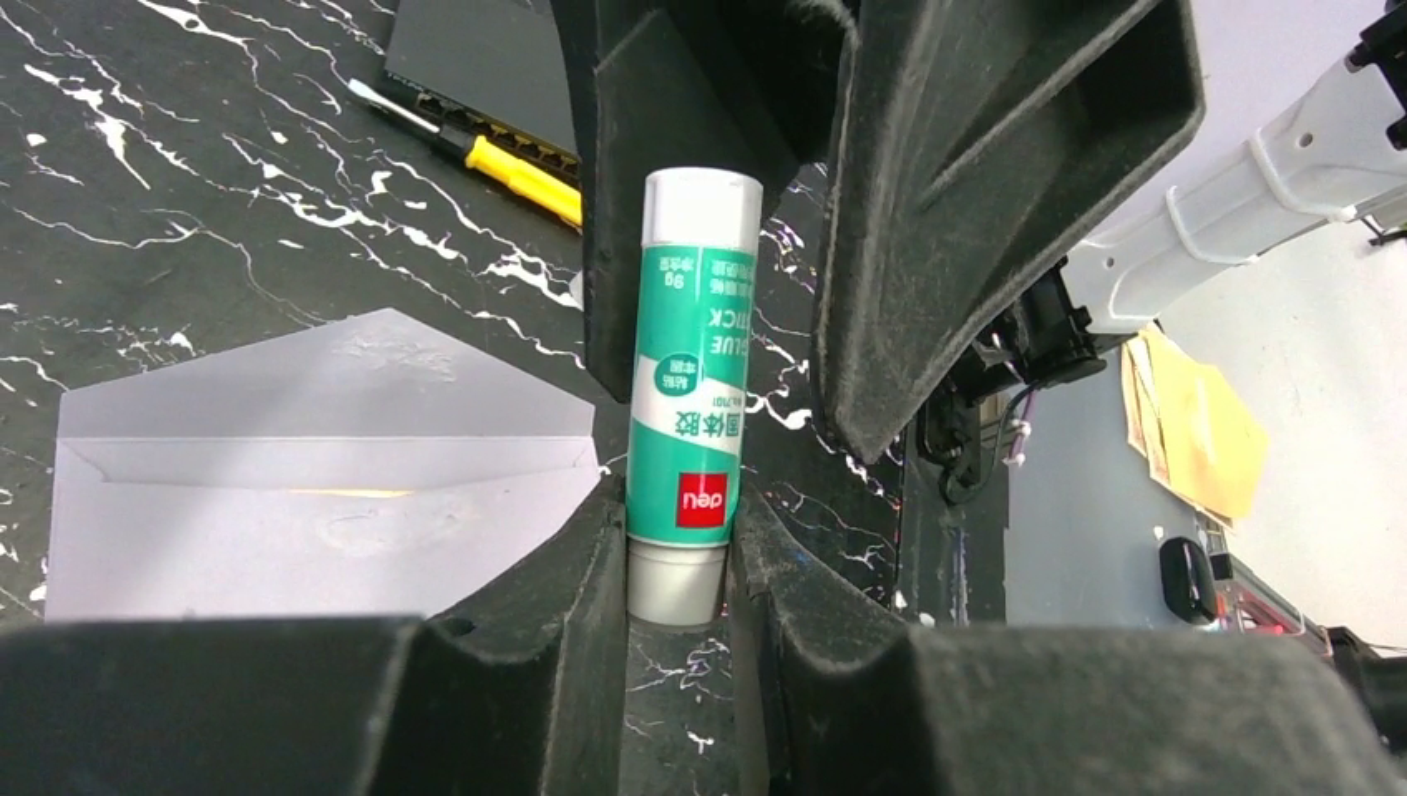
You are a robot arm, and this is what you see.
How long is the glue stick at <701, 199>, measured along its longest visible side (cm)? Around 7.4 cm, longest side.
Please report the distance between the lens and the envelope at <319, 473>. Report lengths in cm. Roughly 29.9 cm.
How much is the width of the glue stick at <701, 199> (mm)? 18 mm or so.
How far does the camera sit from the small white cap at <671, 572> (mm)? 118 mm from the camera.
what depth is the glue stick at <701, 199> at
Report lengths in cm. I'd estimate 11.1 cm.
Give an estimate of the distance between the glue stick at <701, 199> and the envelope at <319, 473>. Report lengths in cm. They're about 25.2 cm apart.
